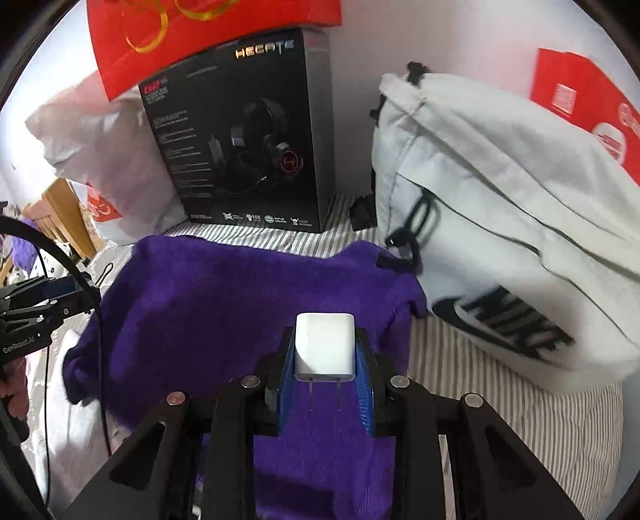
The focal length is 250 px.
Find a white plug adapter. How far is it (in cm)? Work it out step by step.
Location: (325, 338)
Endpoints: (295, 347), (354, 348)
Size in pixels = √((354 - 295)² + (348 - 347)²) = 59 px
True size ≈ 2.7 cm
Depth = focal length × true size / size in pixels = 250 × 2.7 / 59 = 11.4 cm
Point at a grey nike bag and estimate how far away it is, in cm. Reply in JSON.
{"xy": [512, 215], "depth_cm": 12.7}
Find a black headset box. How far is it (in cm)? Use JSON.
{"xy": [241, 116], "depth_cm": 19.6}
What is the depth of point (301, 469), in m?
0.138
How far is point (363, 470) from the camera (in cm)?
12.3
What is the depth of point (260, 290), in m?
0.244
